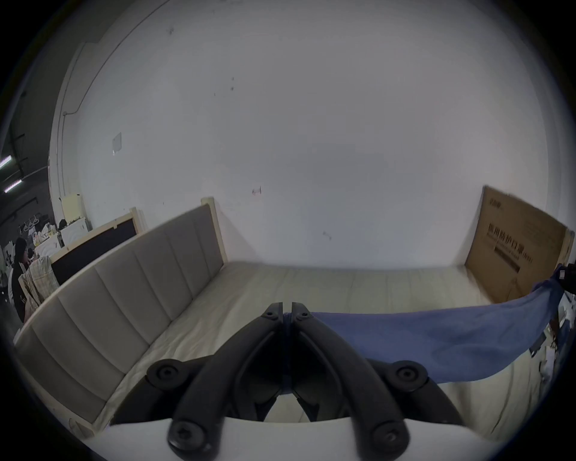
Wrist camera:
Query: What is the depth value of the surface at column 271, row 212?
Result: About 82.1 cm from the camera.
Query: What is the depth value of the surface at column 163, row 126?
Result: About 74.1 cm from the camera.
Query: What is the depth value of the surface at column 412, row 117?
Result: About 50.2 cm from the camera.
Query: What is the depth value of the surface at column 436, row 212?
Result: About 63.0 cm from the camera.
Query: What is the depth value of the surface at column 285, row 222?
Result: About 82.6 cm from the camera.
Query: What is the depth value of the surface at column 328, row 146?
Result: About 65.0 cm from the camera.
